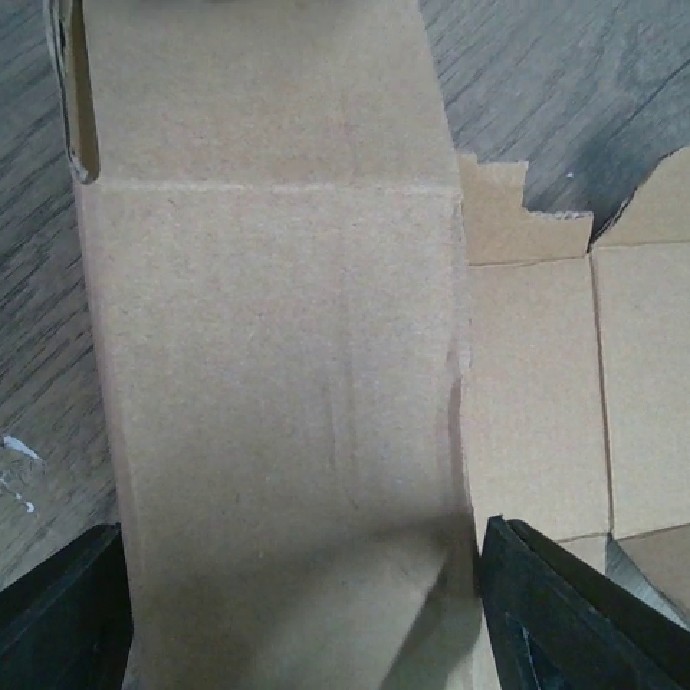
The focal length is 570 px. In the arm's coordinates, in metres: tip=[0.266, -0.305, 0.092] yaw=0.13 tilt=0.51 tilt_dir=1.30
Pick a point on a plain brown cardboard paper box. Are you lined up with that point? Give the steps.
Plain brown cardboard paper box: at (273, 223)
Going straight down, the gripper lands at: (309, 555)
Offset right in the picture ≈ -0.008 m
Offset up in the picture ≈ 0.053 m
Picture right, in the arm's axes = (cos(yaw), sin(yaw)) = (cos(0.13), sin(0.13)) = (0.992, 0.130)
Picture up, in the arm's axes = (-sin(yaw), cos(yaw)) = (-0.130, 0.992)
Move = offset right × picture right + offset up × picture up = -0.008 × (0.992, 0.130) + 0.053 × (-0.130, 0.992) = (-0.015, 0.052) m
New position = tip + move = (0.266, -0.305) + (-0.015, 0.052) = (0.251, -0.253) m
Distance to move = √((-0.015)² + 0.052²) = 0.054 m
Lined up (within 0.02 m)? 0.054 ≥ 0.02, so no
